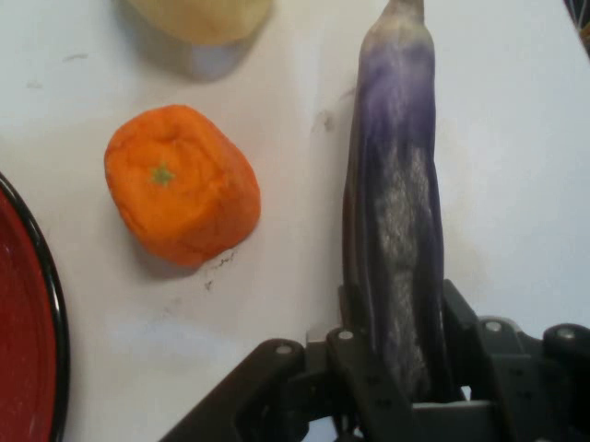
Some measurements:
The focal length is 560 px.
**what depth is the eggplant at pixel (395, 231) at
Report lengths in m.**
0.17 meters.

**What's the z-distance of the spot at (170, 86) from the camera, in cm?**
28 centimeters.

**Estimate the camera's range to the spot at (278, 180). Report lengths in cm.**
26 centimeters.

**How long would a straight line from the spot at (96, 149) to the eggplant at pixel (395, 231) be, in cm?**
17 centimeters.

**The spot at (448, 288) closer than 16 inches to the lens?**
Yes.

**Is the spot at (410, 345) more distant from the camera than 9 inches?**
No.

